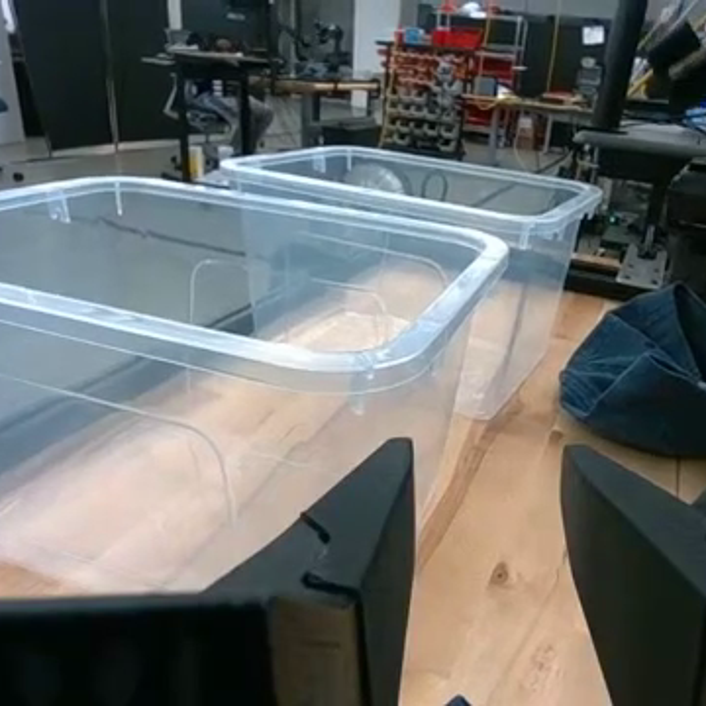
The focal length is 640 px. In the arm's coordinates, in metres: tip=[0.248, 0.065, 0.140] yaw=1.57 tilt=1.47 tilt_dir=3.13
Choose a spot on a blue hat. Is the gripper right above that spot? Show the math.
Blue hat: at (689, 381)
Where the gripper would land: below the image
Offset right in the image ≈ 0.151 m
Offset up in the image ≈ 0.249 m
Image right, in the arm's axes = (cos(yaw), sin(yaw)) = (cos(1.57), sin(1.57)) = (0.001, 1.000)
Image up, in the arm's axes = (-sin(yaw), cos(yaw)) = (-1.000, 0.001)
Move = offset right × image right + offset up × image up = 0.151 × (0.001, 1.000) + 0.249 × (-1.000, 0.001) = (-0.249, 0.151) m
Target = tip + move = (0.248, 0.065) + (-0.249, 0.151) = (-0.001, 0.216) m
Distance to move = √((-0.249)² + 0.151²) = 0.291 m
Lined up (within 0.02 m)? 0.291 ≥ 0.02, so no
